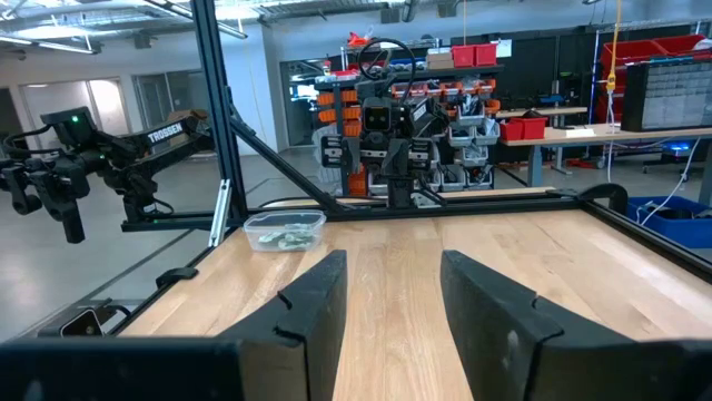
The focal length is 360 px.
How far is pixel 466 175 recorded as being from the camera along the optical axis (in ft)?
6.86

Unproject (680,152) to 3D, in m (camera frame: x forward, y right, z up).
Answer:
(3.288, 2.958, 0.469)

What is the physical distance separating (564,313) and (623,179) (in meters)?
3.86

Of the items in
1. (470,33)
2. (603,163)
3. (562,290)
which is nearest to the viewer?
(562,290)

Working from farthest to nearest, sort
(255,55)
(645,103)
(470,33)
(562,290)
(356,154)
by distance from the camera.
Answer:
(255,55)
(470,33)
(645,103)
(356,154)
(562,290)

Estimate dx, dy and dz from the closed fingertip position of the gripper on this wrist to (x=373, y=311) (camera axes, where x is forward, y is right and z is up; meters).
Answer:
(0.334, 0.008, -0.114)

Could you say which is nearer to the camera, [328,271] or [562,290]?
[328,271]

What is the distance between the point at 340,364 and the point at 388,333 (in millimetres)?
66

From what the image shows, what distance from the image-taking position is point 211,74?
70.8 cm

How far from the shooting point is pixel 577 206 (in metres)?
0.72

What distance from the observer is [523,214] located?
72.6cm

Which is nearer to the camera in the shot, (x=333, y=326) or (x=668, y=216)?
(x=333, y=326)

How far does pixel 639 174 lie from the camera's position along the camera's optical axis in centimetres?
326.6

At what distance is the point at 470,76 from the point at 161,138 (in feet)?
6.18

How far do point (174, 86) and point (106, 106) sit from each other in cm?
94.2

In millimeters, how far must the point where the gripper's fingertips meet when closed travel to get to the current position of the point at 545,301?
46

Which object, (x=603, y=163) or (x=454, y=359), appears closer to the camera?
(x=454, y=359)

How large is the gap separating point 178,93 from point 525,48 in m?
4.36

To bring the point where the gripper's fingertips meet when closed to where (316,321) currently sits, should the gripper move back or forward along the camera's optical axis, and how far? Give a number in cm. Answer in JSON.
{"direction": "back", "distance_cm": 4.4}

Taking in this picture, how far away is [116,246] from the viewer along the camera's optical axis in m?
3.00

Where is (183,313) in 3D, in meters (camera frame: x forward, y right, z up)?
(0.469, -0.228, -0.144)

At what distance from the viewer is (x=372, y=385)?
0.33m

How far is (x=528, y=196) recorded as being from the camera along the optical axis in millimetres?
776

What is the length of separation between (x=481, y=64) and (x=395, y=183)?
5.813 feet

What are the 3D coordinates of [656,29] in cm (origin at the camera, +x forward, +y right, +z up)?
(380.1, 316.9, 183.8)

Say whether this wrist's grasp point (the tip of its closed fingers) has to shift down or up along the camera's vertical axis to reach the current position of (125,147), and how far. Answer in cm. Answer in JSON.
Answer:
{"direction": "up", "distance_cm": 13.6}

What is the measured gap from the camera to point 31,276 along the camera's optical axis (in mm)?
2568
